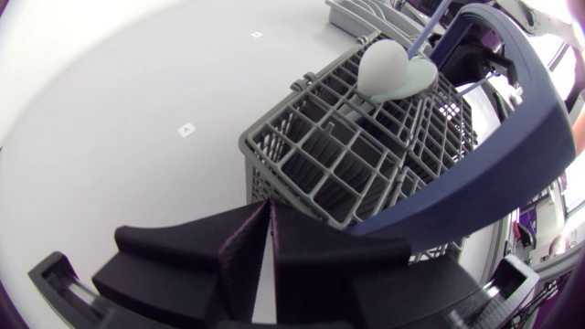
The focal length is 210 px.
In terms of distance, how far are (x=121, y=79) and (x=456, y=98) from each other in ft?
1.524

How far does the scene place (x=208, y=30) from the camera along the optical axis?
333 millimetres

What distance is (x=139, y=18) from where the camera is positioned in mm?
342

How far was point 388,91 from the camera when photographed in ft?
0.436

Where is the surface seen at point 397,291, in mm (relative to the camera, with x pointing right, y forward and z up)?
(25, 33, -32)

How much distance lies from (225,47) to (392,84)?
0.284 metres

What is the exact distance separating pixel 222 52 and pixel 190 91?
98 mm

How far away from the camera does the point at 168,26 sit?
0.329m

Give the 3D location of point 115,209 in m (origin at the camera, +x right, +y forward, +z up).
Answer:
(-0.182, 0.163, -0.066)

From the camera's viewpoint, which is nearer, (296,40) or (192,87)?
(192,87)

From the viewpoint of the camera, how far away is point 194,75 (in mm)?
269

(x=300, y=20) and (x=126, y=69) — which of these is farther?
(x=300, y=20)

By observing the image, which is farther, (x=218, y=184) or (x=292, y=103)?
(x=218, y=184)

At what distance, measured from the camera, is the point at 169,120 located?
227 millimetres

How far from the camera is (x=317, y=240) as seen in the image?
0.177 feet

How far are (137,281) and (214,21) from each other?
0.450m

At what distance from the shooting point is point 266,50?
321 millimetres
